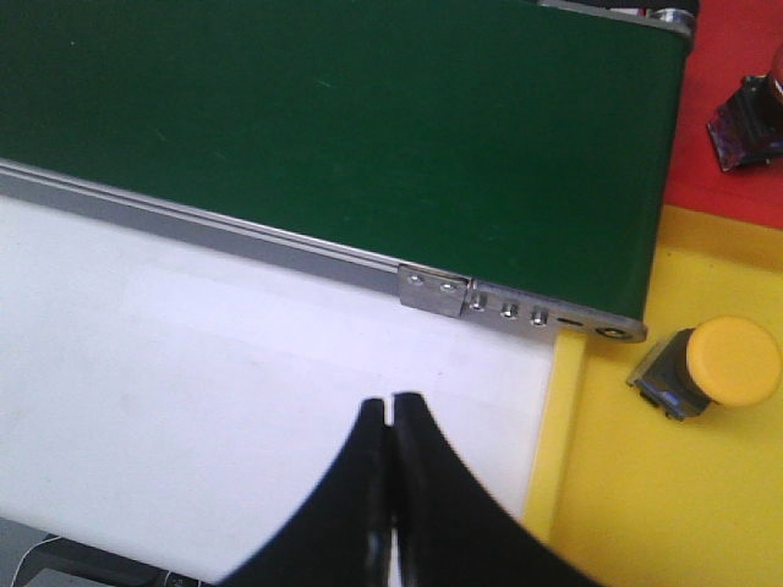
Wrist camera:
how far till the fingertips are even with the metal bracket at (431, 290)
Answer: About 17.4 centimeters, forward only.
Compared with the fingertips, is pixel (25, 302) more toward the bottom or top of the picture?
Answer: Pixel (25, 302) is closer to the top edge than the fingertips.
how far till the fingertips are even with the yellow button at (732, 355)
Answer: About 12.8 centimeters, forward only.
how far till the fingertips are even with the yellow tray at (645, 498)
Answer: About 15.0 centimeters, forward only.
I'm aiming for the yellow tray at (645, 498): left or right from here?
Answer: The yellow tray at (645, 498)? right.
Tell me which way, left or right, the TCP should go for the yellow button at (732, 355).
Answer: Hmm, right.
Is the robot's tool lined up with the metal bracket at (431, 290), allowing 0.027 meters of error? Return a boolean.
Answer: false
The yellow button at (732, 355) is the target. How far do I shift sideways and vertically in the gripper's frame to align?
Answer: It's 13.9 centimeters right and 4.7 centimeters down.
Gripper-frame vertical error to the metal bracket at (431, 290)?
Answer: The gripper should go 3.7 centimeters down.
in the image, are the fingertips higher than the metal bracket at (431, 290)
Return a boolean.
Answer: False.
